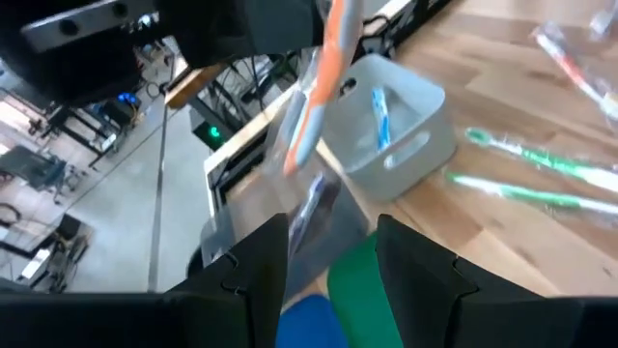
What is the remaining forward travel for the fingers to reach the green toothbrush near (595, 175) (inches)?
6.6 inches ahead.
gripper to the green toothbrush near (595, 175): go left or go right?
Easy: right.
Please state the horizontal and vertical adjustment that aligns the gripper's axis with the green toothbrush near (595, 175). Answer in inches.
It's 9.7 inches right and 1.5 inches down in the gripper's frame.
